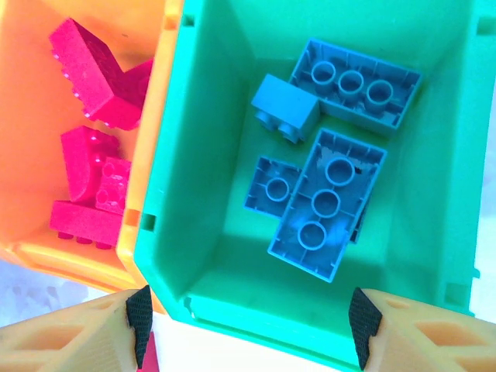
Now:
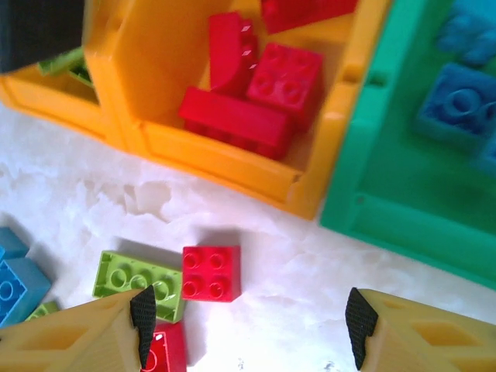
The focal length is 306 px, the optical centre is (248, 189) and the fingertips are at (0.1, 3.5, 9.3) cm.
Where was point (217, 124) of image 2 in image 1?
[80, 233]
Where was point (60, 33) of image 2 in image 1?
out of view
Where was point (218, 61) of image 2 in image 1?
[73, 174]
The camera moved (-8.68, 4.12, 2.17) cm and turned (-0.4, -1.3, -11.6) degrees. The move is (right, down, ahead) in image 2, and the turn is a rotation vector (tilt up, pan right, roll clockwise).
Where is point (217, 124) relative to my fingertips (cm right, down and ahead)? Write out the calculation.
In image 1: (80, 233)
Lens distortion: small
Corrected for the turn = (80, 233) rotated by (0.4, 1.3, 11.6) degrees = (84, 197)
Parallax in x = 84 - 217 = -133 px
Pixels from centre = 84 - 248 = -164 px
Depth = (focal length * move right - pixels from centre * move ahead) / parallax = (306 * (-8.68) - (-164) * 2.17) / (-133) = (-2656.08 - (-355.88)) / (-133) = -2300.2 / (-133) = 17.3 cm
Right of the camera = (x - centre x) * depth / focal length = (217 - 248) * 17.3 / 306 = -1.8 cm
Down from the camera = (y - centre y) * depth / focal length = (124 - 189) * 17.3 / 306 = -3.7 cm
Offset = (right, down, depth) - fingertips = (-1.8, -3.7, 17.3) - (0.1, 3.5, 9.3) = (-1.9, -7.2, 8.0) cm
Between the fingers? no
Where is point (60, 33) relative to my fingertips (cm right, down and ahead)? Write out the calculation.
In image 1: out of view, so can't triangulate
Estimated depth: about 11.9 cm
Right of the camera = (x - centre x) * depth / focal length = (60 - 248) * 11.9 / 306 = -7.3 cm
Down from the camera = (y - centre y) * depth / focal length = (33 - 189) * 11.9 / 306 = -6.1 cm
Offset = (right, down, depth) - fingertips = (-7.3, -6.1, 11.9) - (0.1, 3.5, 9.3) = (-7.4, -9.6, 2.6) cm
Between the fingers? no
